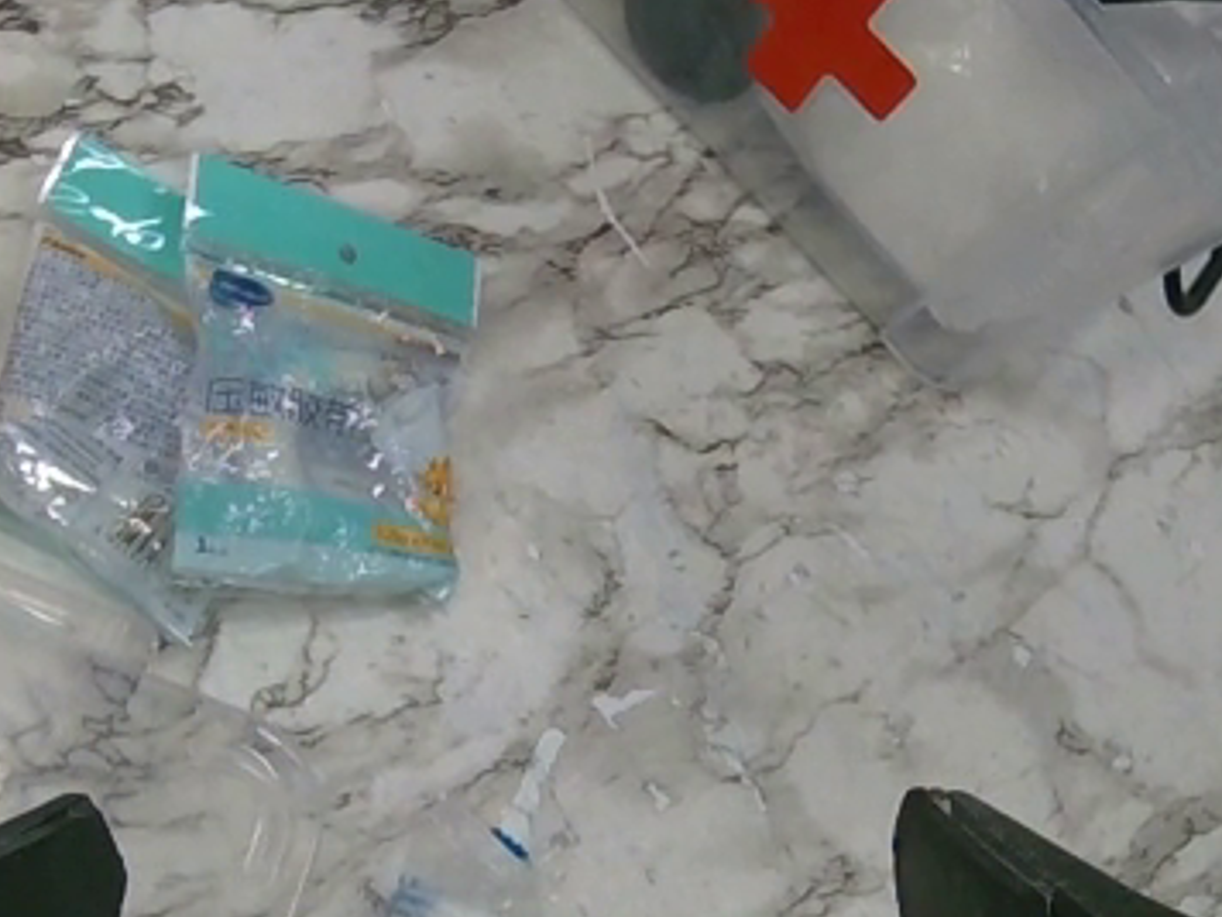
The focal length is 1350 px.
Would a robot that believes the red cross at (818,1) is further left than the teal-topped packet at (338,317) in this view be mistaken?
yes
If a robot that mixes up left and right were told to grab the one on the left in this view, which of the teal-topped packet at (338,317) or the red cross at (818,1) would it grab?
the red cross
